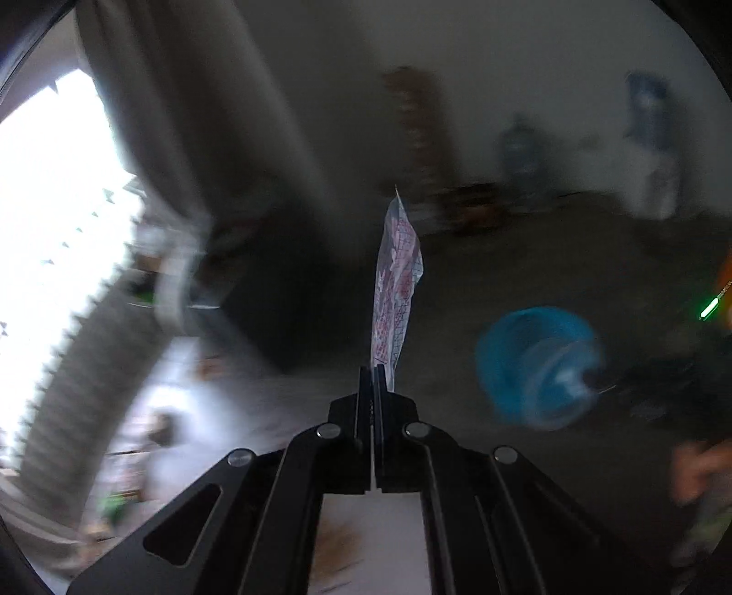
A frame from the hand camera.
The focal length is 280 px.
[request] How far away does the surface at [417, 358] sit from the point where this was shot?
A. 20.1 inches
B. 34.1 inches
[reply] B.
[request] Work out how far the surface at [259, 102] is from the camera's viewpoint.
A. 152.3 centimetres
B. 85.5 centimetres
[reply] B.
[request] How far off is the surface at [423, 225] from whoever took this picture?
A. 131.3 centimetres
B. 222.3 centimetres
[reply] A.
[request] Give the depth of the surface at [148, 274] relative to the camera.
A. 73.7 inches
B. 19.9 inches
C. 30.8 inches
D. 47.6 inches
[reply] D.
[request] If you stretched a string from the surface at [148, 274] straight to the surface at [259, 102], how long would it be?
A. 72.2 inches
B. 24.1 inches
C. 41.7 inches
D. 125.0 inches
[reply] C.
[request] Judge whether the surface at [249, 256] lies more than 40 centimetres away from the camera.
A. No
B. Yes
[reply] B.
